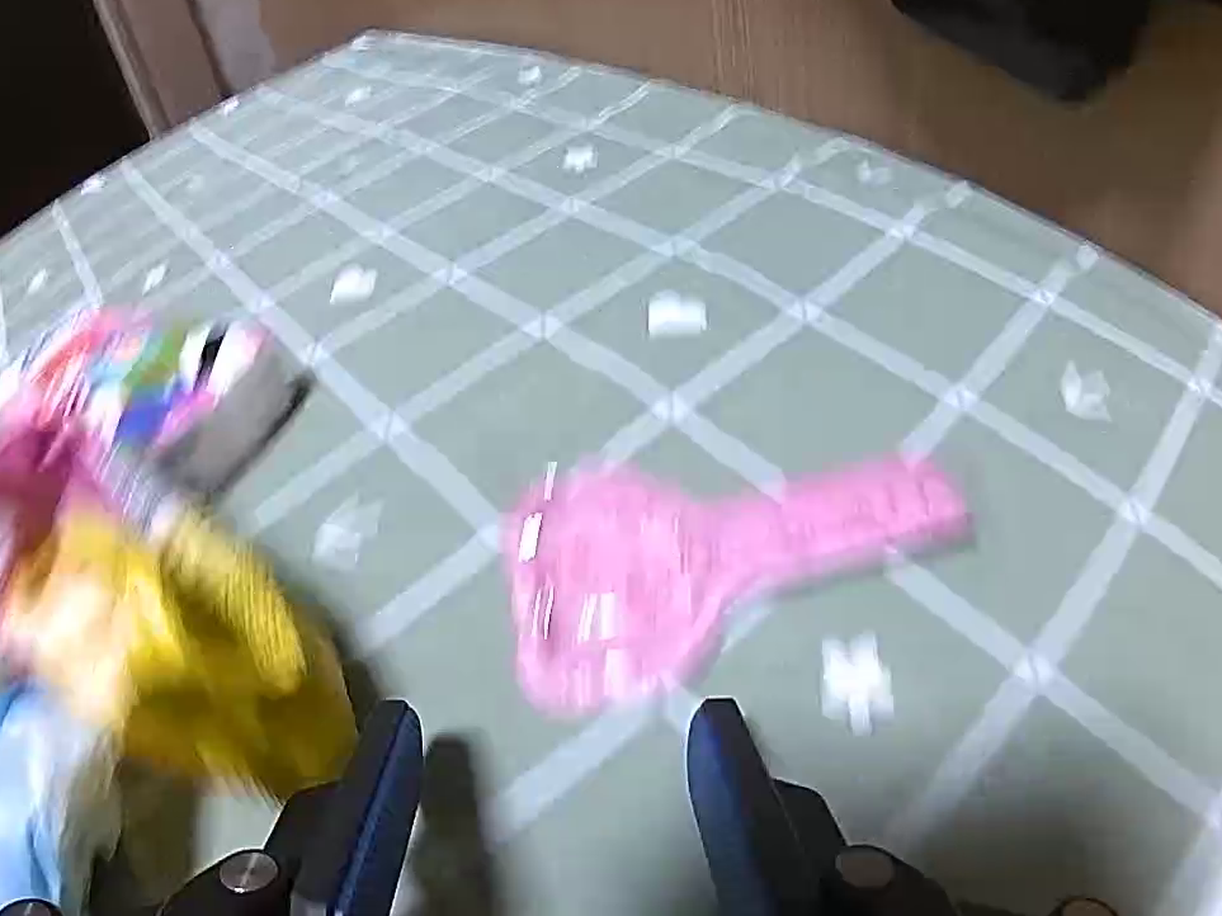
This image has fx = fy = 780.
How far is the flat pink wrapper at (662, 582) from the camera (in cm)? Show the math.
Actual size ≈ 7.8 cm
Edge pixels: (510, 600), (904, 556)
Apparent size = √((904 − 510)² + (600 − 556)²) = 396 px
Distance = focal length × actual size ÷ apparent size = 780 × 7.8 ÷ 396 = 15.4 cm
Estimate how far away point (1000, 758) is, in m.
0.113
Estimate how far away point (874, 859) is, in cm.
7.5
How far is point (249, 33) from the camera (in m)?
0.643
